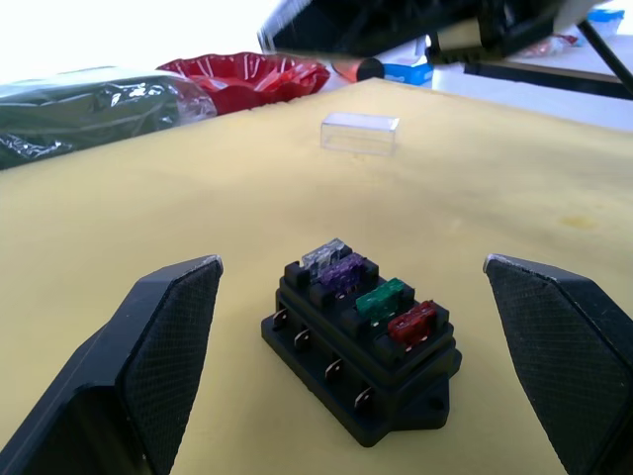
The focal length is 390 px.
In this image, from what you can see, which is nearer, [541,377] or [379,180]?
[541,377]

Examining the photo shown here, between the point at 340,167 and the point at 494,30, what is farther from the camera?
the point at 340,167

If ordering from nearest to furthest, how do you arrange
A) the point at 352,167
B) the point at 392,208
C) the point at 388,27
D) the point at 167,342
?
the point at 167,342 < the point at 388,27 < the point at 392,208 < the point at 352,167

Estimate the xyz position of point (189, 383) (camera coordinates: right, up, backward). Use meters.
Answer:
(-0.027, -0.030, -0.080)

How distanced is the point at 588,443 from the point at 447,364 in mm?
78

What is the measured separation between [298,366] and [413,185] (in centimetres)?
19.0

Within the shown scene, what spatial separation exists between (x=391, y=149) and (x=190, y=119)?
0.777 ft

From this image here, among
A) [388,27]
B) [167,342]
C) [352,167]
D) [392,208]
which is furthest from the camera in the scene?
[352,167]

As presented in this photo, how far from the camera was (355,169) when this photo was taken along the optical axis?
326mm

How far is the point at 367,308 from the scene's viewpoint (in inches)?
5.23

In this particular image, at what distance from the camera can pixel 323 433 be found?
13.3cm

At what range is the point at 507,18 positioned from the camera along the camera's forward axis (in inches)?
5.27

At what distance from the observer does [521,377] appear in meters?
0.09

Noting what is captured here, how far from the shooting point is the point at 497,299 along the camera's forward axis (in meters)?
0.10

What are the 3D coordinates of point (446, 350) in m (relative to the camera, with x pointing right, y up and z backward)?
(0.044, -0.040, -0.137)

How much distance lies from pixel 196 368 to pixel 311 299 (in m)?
0.07

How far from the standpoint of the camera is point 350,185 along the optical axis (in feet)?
0.98

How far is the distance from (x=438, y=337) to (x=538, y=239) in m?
0.14

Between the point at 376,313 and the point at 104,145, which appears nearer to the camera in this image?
the point at 376,313

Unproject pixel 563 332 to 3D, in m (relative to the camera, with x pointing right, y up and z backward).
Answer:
(0.045, -0.018, -0.072)

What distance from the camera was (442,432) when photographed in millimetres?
133

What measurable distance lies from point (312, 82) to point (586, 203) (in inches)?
14.89

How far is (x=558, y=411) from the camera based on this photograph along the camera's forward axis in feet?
0.24
